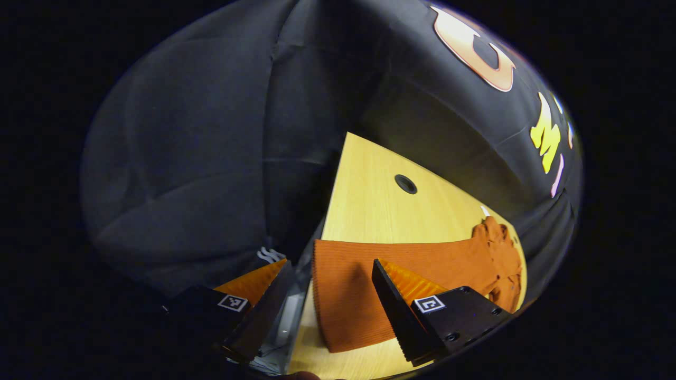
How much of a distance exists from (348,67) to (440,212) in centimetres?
35.8

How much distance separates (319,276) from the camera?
0.414 feet

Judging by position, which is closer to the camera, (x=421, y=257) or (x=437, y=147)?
(x=421, y=257)

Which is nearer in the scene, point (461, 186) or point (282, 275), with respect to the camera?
point (282, 275)

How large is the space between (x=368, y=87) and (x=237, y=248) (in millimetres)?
594

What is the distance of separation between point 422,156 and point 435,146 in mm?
45

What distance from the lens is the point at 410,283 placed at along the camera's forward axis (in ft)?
0.306

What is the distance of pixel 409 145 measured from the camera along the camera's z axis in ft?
1.188

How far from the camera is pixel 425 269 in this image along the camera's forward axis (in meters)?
0.163

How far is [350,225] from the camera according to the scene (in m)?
0.173

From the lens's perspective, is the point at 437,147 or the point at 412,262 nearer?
the point at 412,262

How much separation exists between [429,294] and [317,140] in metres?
0.385

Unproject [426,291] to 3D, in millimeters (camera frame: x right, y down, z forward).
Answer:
(58, 72, 80)

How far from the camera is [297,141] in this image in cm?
36.7

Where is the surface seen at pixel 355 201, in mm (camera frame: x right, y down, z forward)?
(22, 12, 201)

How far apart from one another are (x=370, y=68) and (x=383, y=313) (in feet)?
1.345

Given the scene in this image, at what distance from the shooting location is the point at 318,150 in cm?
40.4

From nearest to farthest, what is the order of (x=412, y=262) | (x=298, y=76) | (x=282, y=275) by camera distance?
(x=282, y=275), (x=412, y=262), (x=298, y=76)

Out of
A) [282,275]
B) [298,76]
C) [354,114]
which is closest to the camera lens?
[282,275]

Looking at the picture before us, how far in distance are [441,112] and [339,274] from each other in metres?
0.381

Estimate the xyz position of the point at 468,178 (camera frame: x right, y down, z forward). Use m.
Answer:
(0.394, -0.048, 0.397)

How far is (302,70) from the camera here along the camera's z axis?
23.3 cm

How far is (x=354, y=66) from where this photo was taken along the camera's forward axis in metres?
0.235
